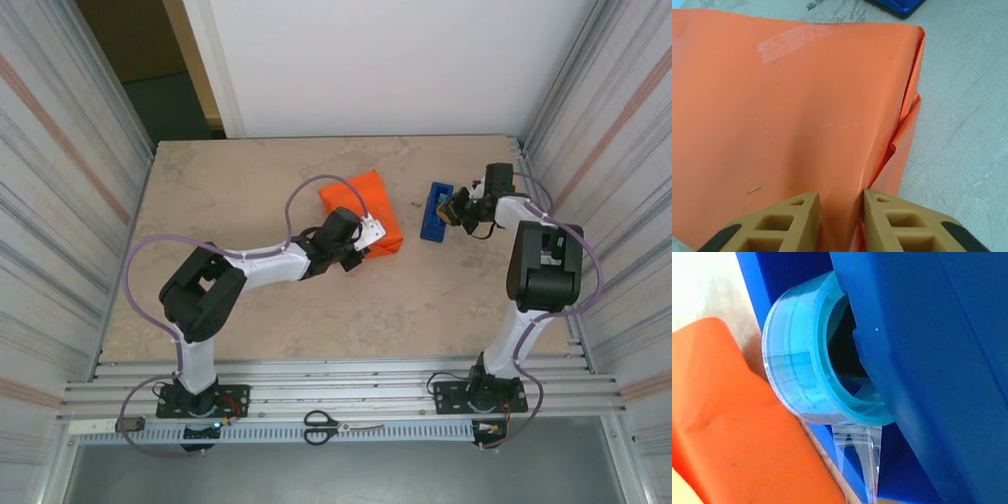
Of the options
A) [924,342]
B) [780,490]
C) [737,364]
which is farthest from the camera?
[737,364]

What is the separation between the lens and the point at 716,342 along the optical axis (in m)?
0.235

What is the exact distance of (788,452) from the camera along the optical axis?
22.3cm

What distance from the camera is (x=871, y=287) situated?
69mm

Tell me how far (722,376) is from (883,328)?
17.7 cm

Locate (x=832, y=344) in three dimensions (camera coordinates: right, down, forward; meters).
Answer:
(-0.002, -0.007, 0.078)

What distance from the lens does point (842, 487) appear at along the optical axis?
22.5 centimetres

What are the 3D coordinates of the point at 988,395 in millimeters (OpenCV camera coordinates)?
(35, 4, 82)

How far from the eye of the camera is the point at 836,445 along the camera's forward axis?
0.108m

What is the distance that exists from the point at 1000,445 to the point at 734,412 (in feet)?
0.564

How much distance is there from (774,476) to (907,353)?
0.161 meters

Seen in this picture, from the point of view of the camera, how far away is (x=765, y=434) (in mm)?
224

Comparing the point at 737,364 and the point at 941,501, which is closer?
the point at 941,501

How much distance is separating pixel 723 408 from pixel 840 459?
12.9 cm

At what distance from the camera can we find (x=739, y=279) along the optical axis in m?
0.260

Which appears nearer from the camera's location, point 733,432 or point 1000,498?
point 1000,498

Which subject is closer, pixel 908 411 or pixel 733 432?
pixel 908 411

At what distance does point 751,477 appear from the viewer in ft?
0.671

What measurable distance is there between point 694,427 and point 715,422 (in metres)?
0.011

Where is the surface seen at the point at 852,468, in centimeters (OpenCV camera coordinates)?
(0.4, 2.8, 10.9)

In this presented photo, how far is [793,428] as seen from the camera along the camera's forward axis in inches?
9.34

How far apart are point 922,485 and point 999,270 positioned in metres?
0.061

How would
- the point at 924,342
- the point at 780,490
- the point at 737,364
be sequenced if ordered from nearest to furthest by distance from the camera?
the point at 924,342 → the point at 780,490 → the point at 737,364
